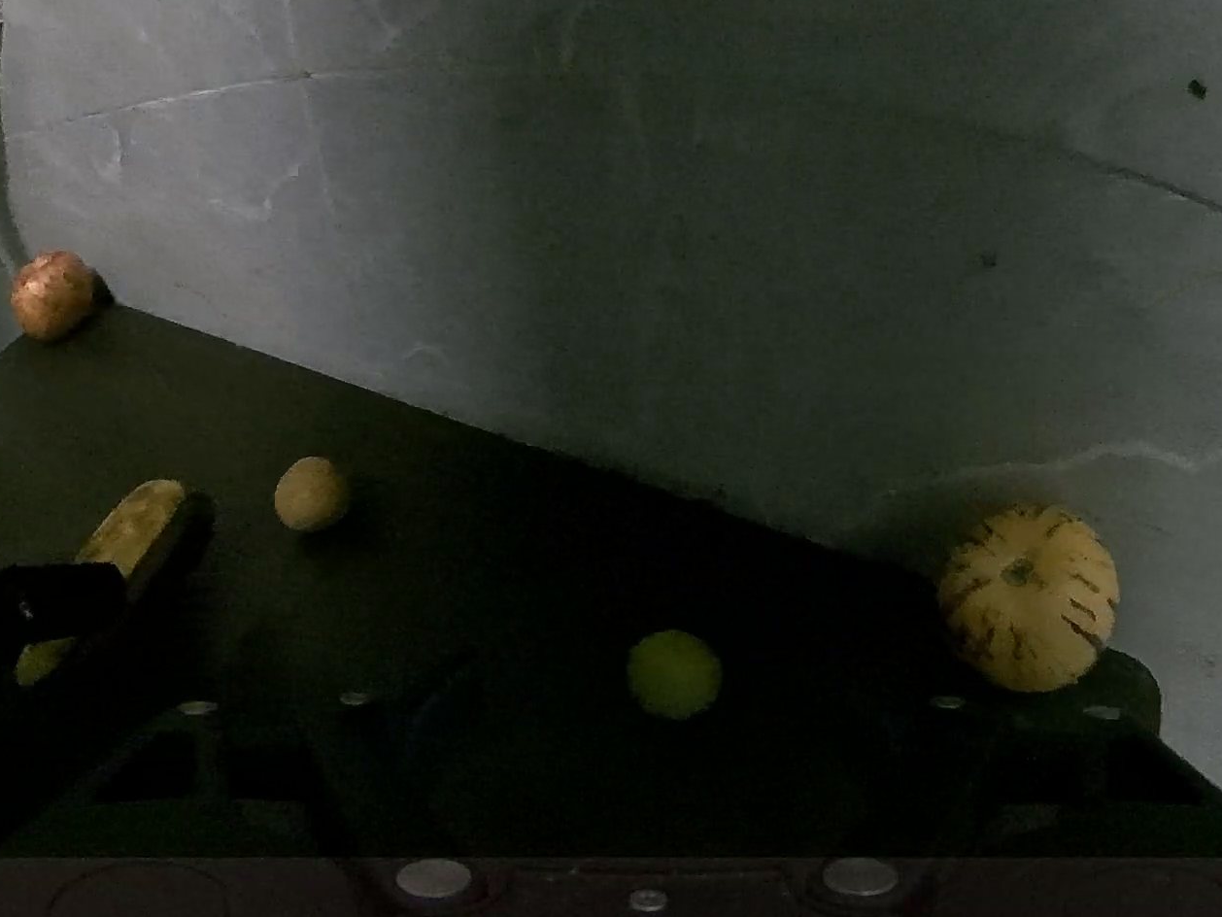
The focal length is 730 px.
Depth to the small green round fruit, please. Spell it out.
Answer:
Eighteen centimetres.
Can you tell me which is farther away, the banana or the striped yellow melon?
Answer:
The banana.
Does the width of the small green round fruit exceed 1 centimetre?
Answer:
Yes.
